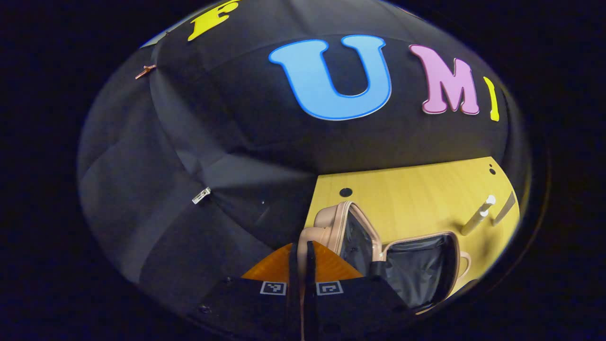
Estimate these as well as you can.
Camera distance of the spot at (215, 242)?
About 44.6 centimeters

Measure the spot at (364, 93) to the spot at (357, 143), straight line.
About 20.0 centimeters

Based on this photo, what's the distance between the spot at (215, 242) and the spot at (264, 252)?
About 23.0 centimeters

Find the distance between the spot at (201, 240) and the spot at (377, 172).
About 75.3 centimeters

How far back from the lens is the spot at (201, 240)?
About 40.9 centimeters

